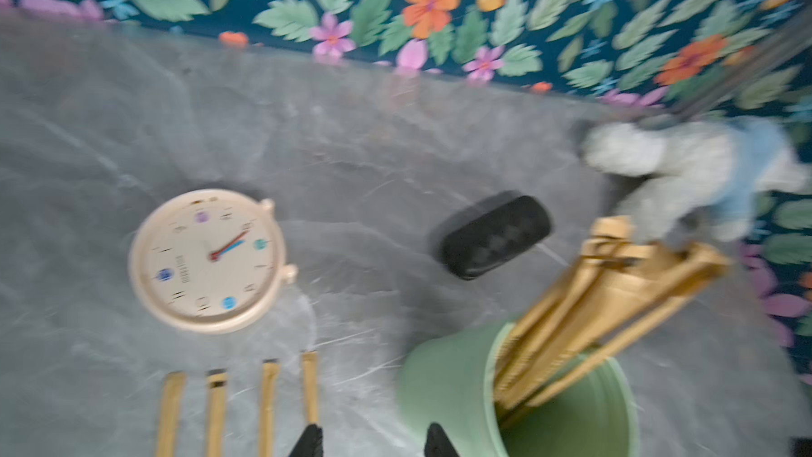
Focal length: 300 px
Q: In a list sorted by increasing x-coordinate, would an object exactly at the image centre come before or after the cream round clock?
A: after
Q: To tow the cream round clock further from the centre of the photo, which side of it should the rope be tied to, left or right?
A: left
